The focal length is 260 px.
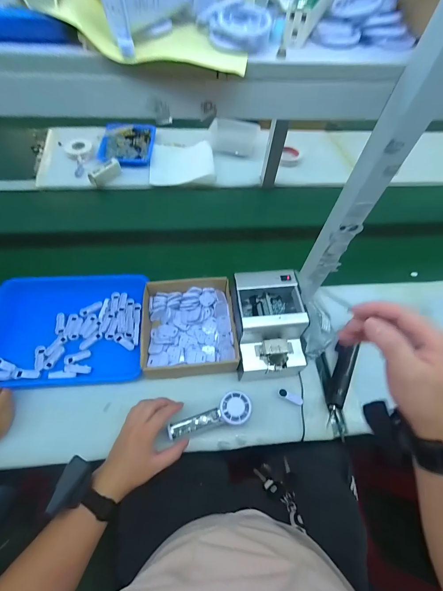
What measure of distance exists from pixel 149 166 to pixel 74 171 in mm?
245

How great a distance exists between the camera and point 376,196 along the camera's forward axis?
40.1cm

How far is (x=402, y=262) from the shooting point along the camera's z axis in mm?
858

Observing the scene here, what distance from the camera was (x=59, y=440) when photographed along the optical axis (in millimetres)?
489

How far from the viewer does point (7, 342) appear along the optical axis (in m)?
0.57

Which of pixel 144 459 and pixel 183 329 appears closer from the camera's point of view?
pixel 144 459

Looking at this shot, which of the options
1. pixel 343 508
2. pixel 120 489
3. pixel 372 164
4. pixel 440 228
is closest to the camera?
pixel 372 164

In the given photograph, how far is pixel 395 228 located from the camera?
850 millimetres

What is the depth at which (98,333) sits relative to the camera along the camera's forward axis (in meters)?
0.59

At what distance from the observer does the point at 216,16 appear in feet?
0.91

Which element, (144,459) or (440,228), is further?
(440,228)

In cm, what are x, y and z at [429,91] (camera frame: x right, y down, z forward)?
(22.3, -21.8, 28.3)

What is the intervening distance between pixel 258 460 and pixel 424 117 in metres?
0.70

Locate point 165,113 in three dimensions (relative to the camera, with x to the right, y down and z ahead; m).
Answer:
(-0.067, -0.218, 0.316)

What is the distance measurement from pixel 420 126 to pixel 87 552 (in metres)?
0.70

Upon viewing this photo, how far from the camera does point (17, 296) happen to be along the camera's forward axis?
0.59 m

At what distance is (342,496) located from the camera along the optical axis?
54.5cm

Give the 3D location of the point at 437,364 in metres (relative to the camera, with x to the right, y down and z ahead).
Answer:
(0.199, 0.064, 0.243)

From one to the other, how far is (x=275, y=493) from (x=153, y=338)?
0.40m

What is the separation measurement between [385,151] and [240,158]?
0.69 meters

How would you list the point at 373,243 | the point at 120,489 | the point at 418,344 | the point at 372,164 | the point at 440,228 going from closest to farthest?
the point at 418,344
the point at 372,164
the point at 120,489
the point at 440,228
the point at 373,243

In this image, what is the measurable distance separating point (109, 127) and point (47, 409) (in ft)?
3.30

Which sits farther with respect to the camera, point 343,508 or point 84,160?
point 84,160
